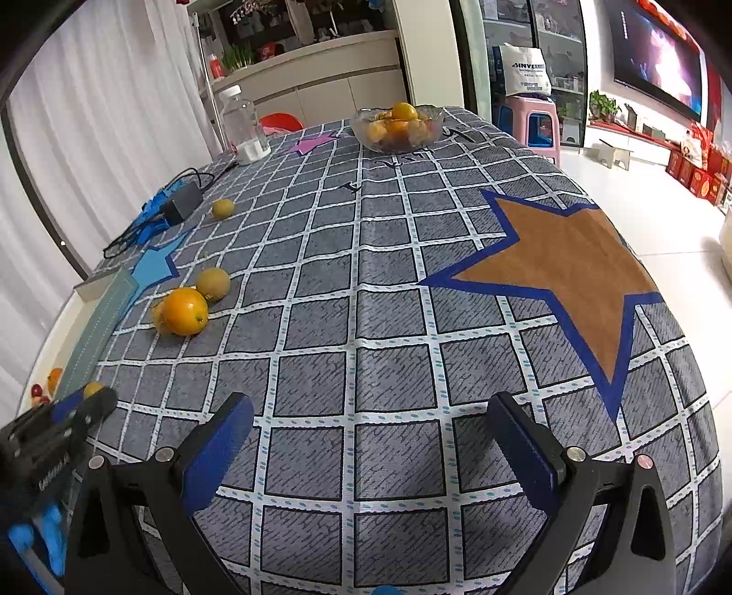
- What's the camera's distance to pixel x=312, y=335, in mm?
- Approx. 156 millimeters
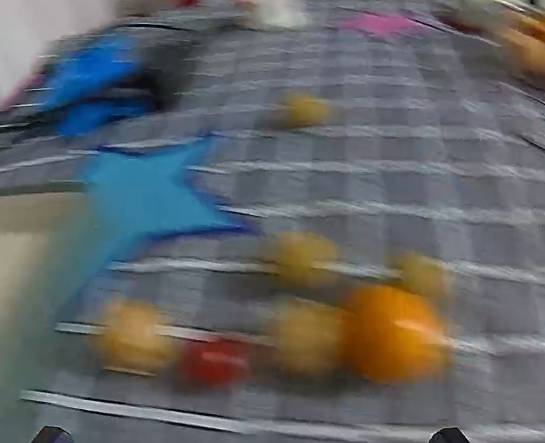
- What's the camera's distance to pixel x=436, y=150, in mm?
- Approx. 251 millimeters
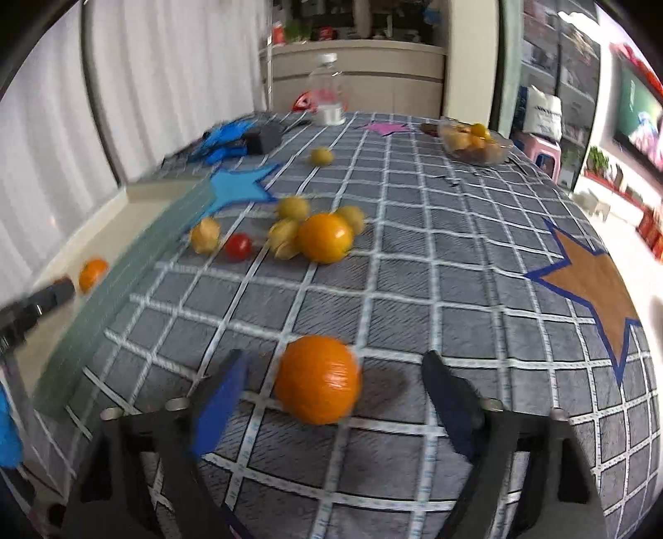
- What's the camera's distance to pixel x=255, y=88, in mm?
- Approx. 1210 millimeters
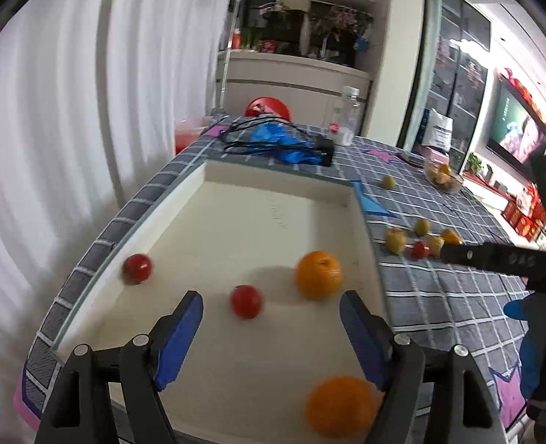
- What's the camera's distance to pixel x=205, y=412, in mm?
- Approx. 94 millimeters
